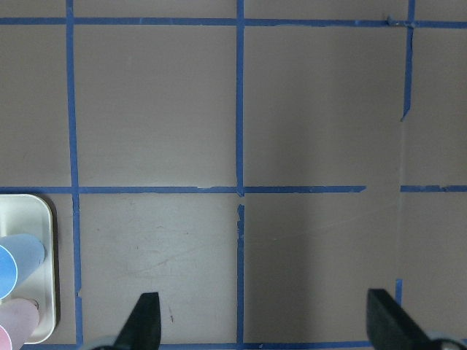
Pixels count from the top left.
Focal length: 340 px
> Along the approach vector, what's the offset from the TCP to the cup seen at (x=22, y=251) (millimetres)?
About 269 mm.
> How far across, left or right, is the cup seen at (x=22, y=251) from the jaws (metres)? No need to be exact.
Left by 0.29 m.
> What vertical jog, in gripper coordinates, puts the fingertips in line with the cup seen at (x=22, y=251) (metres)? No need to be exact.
Down by 0.07 m.
